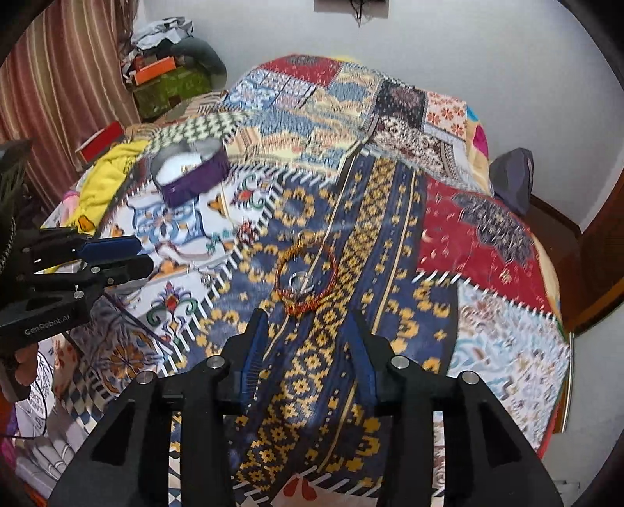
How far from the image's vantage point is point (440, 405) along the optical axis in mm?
60

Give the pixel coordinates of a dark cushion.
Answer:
(511, 175)

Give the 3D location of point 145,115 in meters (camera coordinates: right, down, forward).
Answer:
(-1.198, -1.074, 1.285)

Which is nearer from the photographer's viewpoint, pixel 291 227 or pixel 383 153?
pixel 291 227

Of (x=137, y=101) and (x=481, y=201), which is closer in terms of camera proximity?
(x=481, y=201)

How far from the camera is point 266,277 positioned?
0.653 ft

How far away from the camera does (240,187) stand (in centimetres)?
25.7

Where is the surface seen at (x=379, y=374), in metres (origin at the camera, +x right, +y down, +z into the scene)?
(0.025, 0.039, 0.072)

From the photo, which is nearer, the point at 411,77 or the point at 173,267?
the point at 173,267

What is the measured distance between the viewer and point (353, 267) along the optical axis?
0.19m

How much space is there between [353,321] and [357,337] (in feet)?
0.04

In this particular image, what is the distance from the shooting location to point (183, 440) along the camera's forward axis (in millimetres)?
44

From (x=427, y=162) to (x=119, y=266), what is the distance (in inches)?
20.78

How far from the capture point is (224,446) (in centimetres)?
4.7

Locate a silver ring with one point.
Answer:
[300, 282]

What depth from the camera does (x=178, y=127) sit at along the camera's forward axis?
37.2 cm

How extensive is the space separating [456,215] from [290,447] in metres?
0.24

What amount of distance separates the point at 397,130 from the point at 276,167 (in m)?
0.40

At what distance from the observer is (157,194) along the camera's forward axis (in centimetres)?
25.7
